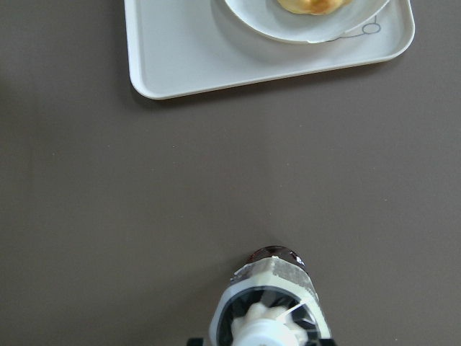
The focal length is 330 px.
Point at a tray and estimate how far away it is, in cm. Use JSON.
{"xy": [189, 47], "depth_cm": 38.5}
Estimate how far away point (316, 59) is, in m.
0.360
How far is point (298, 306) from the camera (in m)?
0.166
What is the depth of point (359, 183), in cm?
34.0
